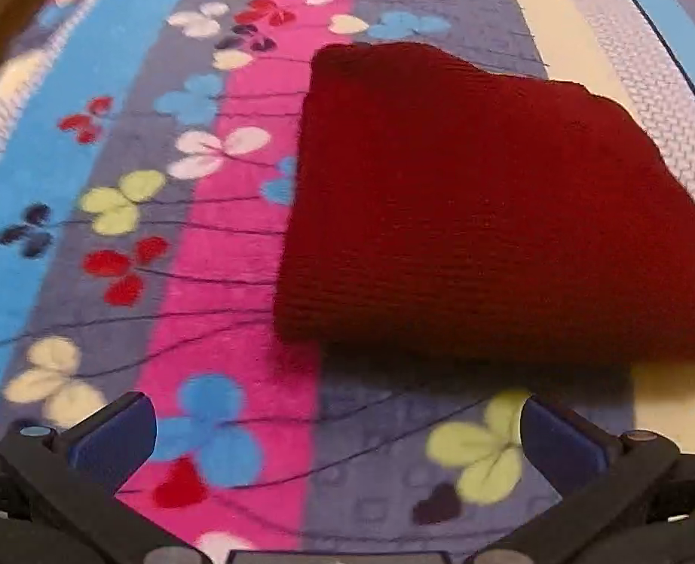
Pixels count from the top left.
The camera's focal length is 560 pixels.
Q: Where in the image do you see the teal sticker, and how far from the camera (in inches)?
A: Not in frame.
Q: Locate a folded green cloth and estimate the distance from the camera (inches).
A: Can't see any folded green cloth.
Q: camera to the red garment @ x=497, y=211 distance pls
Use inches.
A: 12.4
